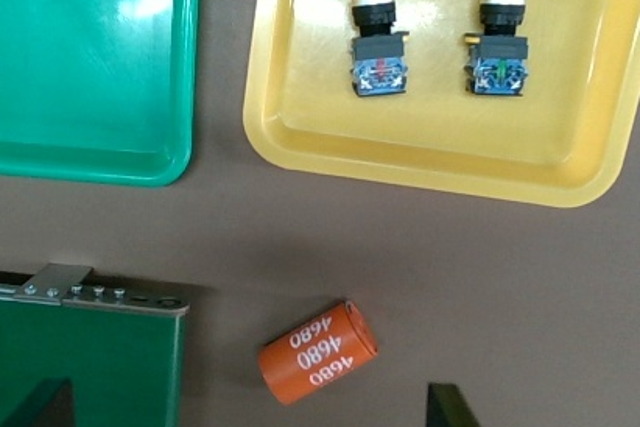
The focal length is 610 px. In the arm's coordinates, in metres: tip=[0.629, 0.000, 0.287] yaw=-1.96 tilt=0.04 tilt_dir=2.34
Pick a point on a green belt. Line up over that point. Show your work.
Green belt: pixel (128, 402)
Where the gripper would land: (283, 198)
Gap right in the picture ≈ -0.106 m
Gap up in the picture ≈ -0.130 m
Picture right, in the arm's axes = (cos(yaw), sin(yaw)) = (cos(-1.96), sin(-1.96)) = (-0.379, -0.925)
Picture up, in the arm's axes = (-sin(yaw), cos(yaw)) = (0.925, -0.379)
Move = gap right × picture right + gap up × picture up = -0.106 × (-0.379, -0.925) + (-0.130) × (0.925, -0.379) = (-0.080, 0.147) m
New position = tip + move = (0.629, 0.000) + (-0.080, 0.147) = (0.549, 0.147) m
Distance to move = √((-0.080)² + 0.147²) = 0.167 m
Lined up before moving (within 0.02 m)? 0.167 ≥ 0.02, so no
